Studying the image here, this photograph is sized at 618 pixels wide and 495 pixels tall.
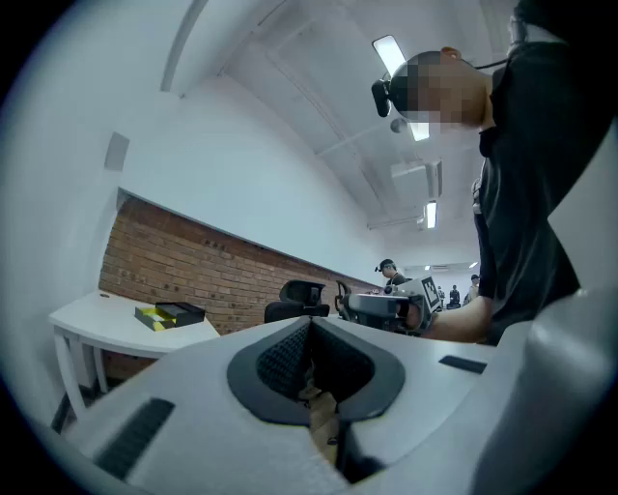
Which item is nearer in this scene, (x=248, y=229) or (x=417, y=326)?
(x=417, y=326)

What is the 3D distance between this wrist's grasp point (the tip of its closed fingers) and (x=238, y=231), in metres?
1.215

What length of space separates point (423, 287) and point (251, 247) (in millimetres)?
1403

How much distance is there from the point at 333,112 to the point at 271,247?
186.3 cm

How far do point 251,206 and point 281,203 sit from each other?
1.204 feet

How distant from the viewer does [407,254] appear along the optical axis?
3.829m

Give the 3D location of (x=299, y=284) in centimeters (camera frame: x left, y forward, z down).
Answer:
(6.0, 94.3, 26.0)

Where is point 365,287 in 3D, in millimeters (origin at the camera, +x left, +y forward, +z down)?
(-1429, 3486, 1071)

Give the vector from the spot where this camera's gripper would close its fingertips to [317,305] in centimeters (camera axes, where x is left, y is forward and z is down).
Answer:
(-4.8, 84.8, 35.6)

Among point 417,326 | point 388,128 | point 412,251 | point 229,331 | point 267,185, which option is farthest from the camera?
point 412,251

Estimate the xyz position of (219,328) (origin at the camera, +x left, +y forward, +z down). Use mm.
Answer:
(769, 1047, 715)

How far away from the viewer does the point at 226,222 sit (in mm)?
1079

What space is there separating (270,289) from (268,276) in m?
0.139

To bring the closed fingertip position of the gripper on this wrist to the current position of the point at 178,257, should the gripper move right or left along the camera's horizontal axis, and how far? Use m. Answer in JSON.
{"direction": "left", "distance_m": 1.001}

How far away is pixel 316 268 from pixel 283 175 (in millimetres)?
1315

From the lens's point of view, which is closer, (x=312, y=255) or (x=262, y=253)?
(x=262, y=253)

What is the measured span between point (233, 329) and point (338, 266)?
1.702 meters

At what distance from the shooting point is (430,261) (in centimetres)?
338.6

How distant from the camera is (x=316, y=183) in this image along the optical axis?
6.773 ft

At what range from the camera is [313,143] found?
200.0 centimetres

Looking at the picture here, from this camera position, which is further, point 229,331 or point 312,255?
point 312,255

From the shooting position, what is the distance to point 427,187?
1.961m

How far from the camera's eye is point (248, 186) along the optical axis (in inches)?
49.08

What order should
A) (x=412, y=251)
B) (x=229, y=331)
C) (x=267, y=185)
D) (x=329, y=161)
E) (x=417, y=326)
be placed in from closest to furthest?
1. (x=417, y=326)
2. (x=229, y=331)
3. (x=267, y=185)
4. (x=329, y=161)
5. (x=412, y=251)

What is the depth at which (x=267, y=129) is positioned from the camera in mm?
1447

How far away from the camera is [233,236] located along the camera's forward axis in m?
1.254

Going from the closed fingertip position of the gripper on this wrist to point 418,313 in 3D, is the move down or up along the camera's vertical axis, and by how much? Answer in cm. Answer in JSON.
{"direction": "down", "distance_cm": 6.6}
